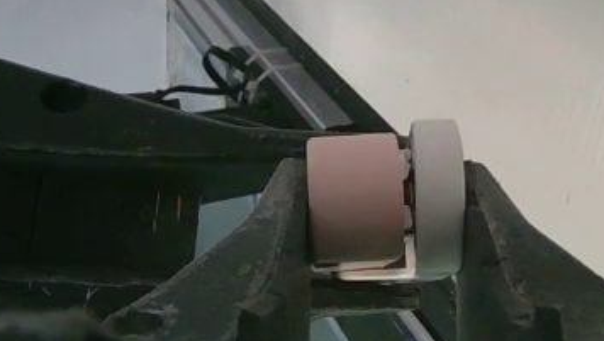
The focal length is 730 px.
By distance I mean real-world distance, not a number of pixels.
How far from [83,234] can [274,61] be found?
338mm

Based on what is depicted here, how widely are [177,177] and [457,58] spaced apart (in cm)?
17.1

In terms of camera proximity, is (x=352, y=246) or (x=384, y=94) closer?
(x=352, y=246)

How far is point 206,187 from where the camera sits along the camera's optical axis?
18.8cm

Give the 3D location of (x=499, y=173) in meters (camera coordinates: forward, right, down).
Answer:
(0.308, 0.085, 0.002)

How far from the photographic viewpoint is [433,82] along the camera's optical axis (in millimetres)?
344

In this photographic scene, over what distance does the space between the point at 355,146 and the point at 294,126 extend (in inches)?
14.05

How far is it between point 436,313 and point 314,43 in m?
0.184

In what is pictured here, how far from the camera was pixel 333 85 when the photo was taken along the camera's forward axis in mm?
449

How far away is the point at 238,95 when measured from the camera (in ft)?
1.810

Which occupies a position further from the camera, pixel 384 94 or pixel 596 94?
pixel 384 94

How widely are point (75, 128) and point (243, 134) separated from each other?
0.036 meters

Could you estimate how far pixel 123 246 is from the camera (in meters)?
0.195

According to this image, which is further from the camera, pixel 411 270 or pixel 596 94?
pixel 596 94

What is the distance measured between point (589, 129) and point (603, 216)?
32 millimetres

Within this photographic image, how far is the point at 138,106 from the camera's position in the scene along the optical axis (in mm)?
170

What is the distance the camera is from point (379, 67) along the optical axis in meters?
0.388

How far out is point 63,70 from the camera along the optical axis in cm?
76.2

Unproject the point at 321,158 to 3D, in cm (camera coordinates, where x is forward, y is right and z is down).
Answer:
(13.0, 0.4, -0.2)

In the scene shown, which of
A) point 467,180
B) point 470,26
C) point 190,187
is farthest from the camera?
point 470,26

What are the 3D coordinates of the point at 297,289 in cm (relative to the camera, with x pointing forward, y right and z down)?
(8.8, 0.0, 1.4)

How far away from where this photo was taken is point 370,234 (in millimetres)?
127

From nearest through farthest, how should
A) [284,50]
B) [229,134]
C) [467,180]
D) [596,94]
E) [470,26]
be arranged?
1. [467,180]
2. [229,134]
3. [596,94]
4. [470,26]
5. [284,50]
